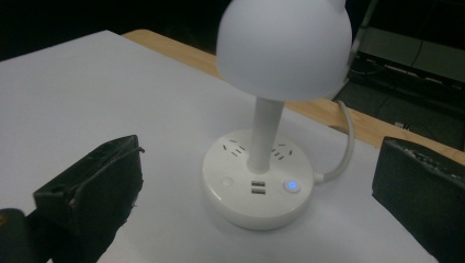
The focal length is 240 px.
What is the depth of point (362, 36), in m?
1.59
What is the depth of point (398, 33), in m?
1.48
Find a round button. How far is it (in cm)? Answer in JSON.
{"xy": [291, 184], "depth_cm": 23.2}
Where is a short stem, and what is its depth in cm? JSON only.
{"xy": [269, 107], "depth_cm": 18.8}
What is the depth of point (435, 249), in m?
0.07
